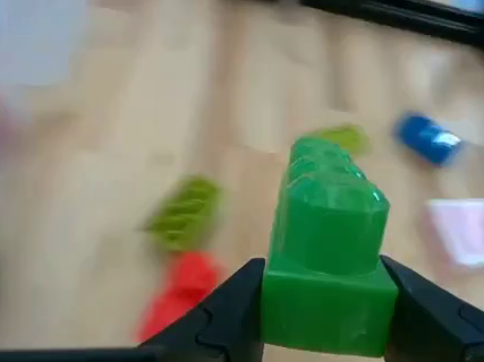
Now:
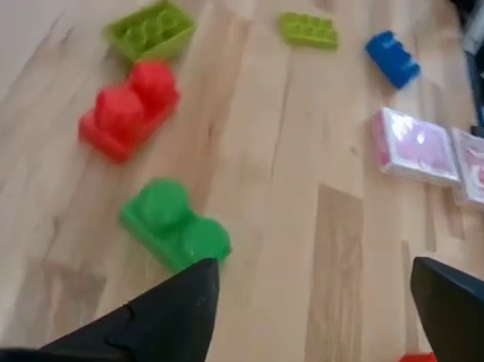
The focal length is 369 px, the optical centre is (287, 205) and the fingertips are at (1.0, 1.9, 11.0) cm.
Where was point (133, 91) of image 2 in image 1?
[181, 297]
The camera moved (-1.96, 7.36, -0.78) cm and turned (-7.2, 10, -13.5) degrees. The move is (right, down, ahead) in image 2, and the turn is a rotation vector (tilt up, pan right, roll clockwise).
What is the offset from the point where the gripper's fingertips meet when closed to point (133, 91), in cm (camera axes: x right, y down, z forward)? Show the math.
Match in image 1: (181, 297)
Lens distortion: small
With the camera's turn undone = (181, 297) rotated by (7.2, -10, 13.5) degrees = (96, 218)
Shift in y = 218 - 91 = 127 px
Pixels from centre = 218 - 205 = 13 px
Depth = (focal length · move down - pixels from centre · move ahead) / shift = (369 · 7.36 - 13 · (-0.78)) / 127 = (2715.84 - (-10.14)) / 127 = 2725.98 / 127 = 21.5 cm
Right of the camera ≈ -9.1 cm
Down from the camera ≈ -6.8 cm
Offset = (right, down, depth) - fingertips = (-9.1, -6.8, 21.5) - (1.0, 1.9, 11.0) = (-10.1, -8.7, 10.5) cm
Is that point where the fingertips would close? no
